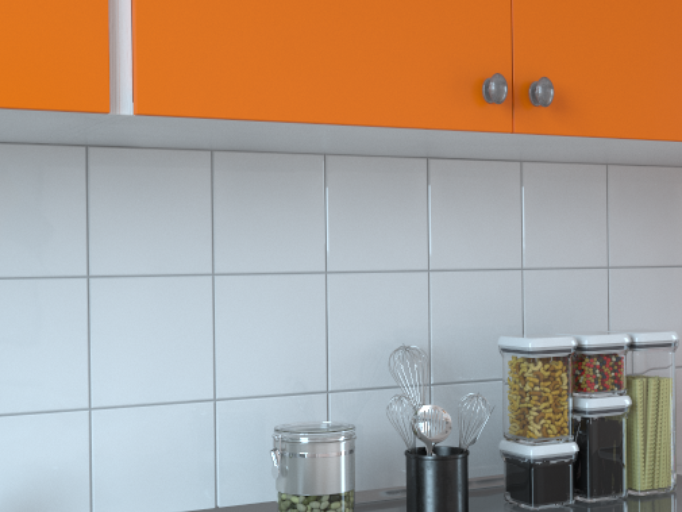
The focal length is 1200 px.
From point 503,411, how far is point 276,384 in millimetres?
357

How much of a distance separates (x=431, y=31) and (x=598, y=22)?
0.91 ft

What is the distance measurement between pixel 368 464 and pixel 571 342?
377 millimetres

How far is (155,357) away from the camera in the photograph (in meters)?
1.74

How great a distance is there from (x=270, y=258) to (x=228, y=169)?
0.15 meters

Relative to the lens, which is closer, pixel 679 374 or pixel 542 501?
pixel 542 501

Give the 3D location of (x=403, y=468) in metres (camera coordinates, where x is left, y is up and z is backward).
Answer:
(-0.10, -0.34, -1.93)

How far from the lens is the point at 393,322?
6.31 feet

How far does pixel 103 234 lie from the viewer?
171cm

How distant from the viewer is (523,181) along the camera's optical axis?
2.04 metres

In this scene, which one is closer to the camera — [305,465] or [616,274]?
[305,465]

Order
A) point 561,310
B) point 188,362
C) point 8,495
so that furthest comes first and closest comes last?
point 561,310, point 188,362, point 8,495

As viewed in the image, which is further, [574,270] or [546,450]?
[574,270]

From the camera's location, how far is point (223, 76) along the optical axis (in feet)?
4.63

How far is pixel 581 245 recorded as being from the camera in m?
2.10

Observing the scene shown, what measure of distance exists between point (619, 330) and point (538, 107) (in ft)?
1.69

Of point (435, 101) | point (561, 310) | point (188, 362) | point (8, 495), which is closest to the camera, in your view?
point (435, 101)

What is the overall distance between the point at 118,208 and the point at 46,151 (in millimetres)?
127

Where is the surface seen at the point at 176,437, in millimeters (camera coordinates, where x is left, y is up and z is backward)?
(240, -265, -1756)

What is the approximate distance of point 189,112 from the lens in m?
1.39

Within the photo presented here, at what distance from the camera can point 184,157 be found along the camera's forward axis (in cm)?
177

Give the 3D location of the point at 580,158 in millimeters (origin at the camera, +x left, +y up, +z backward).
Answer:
(-405, 165, -2015)

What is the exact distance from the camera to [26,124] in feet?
4.78
